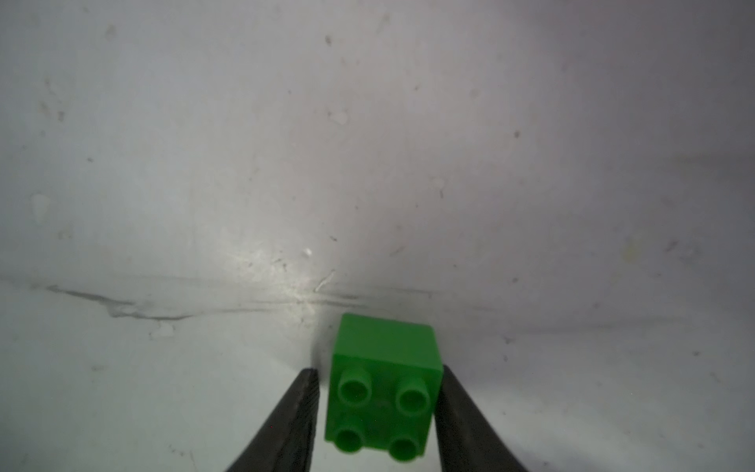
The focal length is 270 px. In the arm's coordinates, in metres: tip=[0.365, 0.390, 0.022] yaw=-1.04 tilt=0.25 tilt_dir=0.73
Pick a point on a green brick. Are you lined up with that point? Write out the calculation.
Green brick: at (386, 372)
Where the gripper would land: (374, 382)
Error right in the picture ≈ 0.004 m
Error up in the picture ≈ 0.017 m
Picture right, in the arm's axes = (cos(yaw), sin(yaw)) = (cos(-1.04), sin(-1.04)) = (0.506, -0.862)
Picture up, in the arm's axes = (-sin(yaw), cos(yaw)) = (0.862, 0.506)
Move = error right × picture right + error up × picture up = 0.004 × (0.506, -0.862) + 0.017 × (0.862, 0.506) = (0.017, 0.005) m
Goal = tip + move = (0.365, 0.390) + (0.017, 0.005) = (0.382, 0.395) m
Distance to move = √(0.017² + 0.005²) = 0.018 m
Lined up (within 0.02 m)? 0.018 < 0.02, so yes
